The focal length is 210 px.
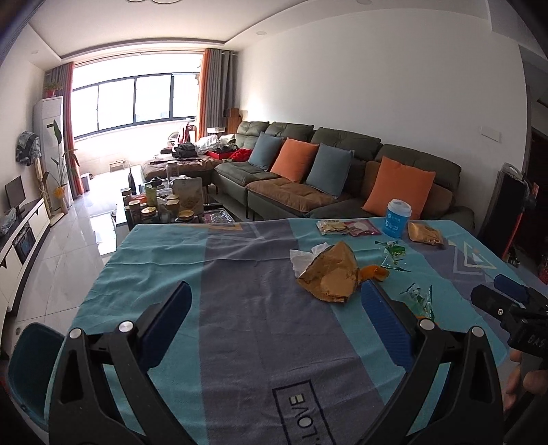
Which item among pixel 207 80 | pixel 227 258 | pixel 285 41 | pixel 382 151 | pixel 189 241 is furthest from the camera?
pixel 207 80

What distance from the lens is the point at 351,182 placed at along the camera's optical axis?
5.249 feet

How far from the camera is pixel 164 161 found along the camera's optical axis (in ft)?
7.94

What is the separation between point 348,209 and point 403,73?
4.462 feet

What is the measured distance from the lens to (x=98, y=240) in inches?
58.61

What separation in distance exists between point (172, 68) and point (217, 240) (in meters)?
5.19

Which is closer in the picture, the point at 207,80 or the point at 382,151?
the point at 382,151

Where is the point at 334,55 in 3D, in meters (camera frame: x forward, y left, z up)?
(1.709, -0.638, 1.820)

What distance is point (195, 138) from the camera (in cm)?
340.0

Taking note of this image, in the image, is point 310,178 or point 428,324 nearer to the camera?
point 428,324

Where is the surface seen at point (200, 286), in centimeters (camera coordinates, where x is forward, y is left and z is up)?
(27.3, 10.6, -9.1)

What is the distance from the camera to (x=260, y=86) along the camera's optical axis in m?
2.80

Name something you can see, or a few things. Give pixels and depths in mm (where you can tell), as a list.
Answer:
- cluttered coffee table (164,205): 997 mm
- crumpled gold wrapper (330,271): 287 mm
- teal bin (30,369)

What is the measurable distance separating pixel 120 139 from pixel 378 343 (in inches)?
210.09

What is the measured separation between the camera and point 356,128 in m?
1.79

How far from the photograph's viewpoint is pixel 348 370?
173 millimetres

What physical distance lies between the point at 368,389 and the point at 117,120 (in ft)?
18.00

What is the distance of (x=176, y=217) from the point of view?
969mm
